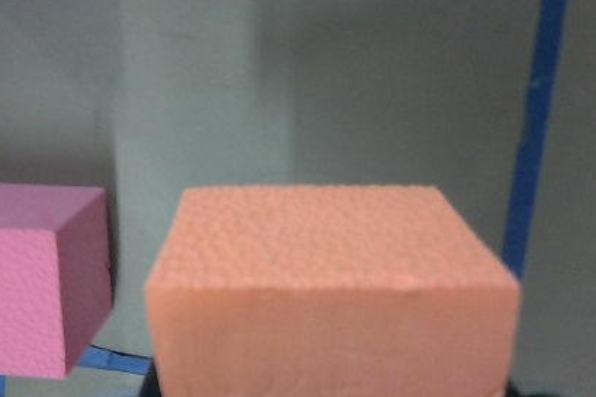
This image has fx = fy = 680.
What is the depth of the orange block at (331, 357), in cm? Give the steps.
Actual span ≈ 5.7 cm
Endpoints: (156, 357), (510, 357)
Span in the image = 510 - 156 = 354 px
Distance from the camera = focal length × actual span / span in the image = 680 × 5.7 / 354 = 10.9 cm
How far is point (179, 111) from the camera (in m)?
0.289
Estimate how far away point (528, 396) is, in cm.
11.0
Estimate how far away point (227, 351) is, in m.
0.110
